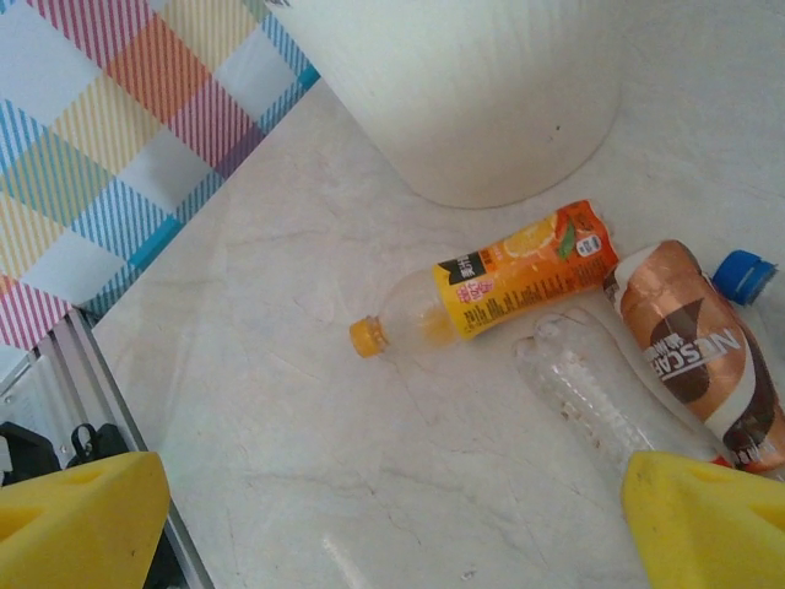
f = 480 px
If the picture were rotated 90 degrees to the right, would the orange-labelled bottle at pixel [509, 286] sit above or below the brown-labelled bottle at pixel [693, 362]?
above

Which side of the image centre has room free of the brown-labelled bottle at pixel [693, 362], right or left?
left

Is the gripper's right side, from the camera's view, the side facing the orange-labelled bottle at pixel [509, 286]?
yes

